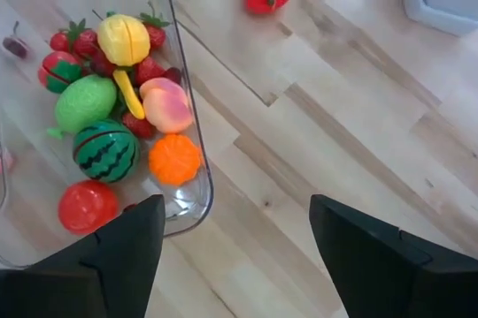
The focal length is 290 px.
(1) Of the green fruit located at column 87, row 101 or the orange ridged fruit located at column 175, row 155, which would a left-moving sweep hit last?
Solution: the green fruit
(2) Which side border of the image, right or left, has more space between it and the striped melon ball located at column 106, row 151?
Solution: right
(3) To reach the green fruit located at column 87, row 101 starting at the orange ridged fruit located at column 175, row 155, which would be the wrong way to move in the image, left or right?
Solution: right
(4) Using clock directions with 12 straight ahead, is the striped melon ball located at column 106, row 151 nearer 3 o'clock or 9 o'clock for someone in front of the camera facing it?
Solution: 3 o'clock
